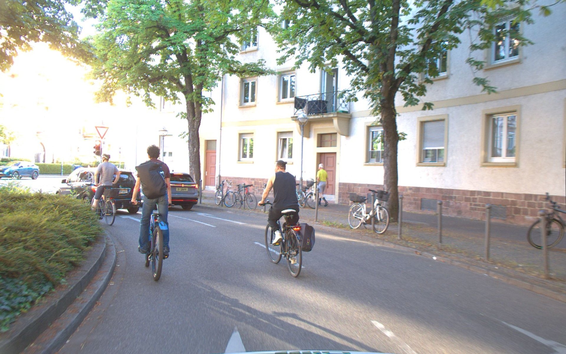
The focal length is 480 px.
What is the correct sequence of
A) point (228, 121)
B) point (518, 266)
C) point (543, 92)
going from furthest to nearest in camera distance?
point (228, 121) > point (543, 92) > point (518, 266)

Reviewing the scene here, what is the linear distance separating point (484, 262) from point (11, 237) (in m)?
7.46

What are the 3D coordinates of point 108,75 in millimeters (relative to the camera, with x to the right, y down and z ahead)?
(-9461, -4930, 25077)

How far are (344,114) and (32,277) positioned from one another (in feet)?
57.9

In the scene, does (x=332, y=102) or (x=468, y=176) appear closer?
(x=468, y=176)

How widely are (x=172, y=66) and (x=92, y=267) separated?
20403 millimetres

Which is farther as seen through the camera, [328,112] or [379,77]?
[328,112]

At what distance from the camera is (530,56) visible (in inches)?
560

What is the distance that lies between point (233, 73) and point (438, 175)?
11.0 meters

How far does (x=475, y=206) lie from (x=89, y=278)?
1333 cm

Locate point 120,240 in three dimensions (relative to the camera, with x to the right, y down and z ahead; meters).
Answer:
(-3.75, 1.42, 10.65)

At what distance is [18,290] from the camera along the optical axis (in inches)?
175

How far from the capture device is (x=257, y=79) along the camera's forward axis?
26.6 metres

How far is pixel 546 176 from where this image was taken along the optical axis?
1361 centimetres

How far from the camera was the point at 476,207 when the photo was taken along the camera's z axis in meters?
15.9

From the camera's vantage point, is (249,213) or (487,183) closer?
(487,183)

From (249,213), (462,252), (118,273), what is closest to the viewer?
(118,273)

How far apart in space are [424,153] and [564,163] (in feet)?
18.9

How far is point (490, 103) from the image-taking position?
1555 centimetres

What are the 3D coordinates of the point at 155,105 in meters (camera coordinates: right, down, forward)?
(-8.75, -4.34, 31.46)

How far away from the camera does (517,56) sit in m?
14.9

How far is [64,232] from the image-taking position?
6.87 metres

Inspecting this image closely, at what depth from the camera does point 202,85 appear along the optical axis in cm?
2403
